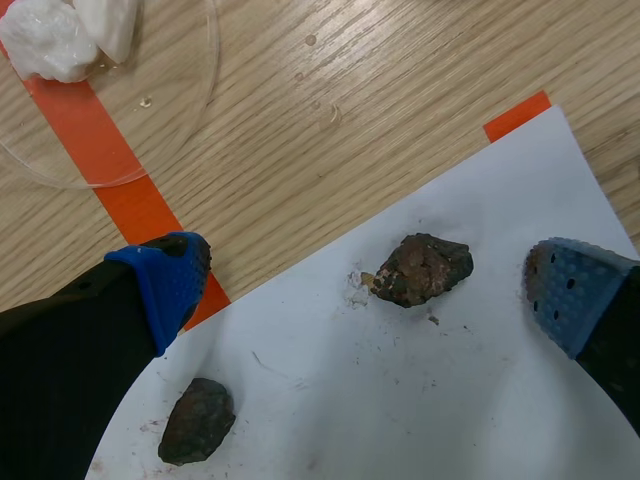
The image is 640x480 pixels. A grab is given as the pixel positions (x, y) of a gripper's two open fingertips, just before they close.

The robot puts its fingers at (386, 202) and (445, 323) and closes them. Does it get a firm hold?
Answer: Yes

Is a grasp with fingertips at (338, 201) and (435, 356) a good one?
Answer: Yes

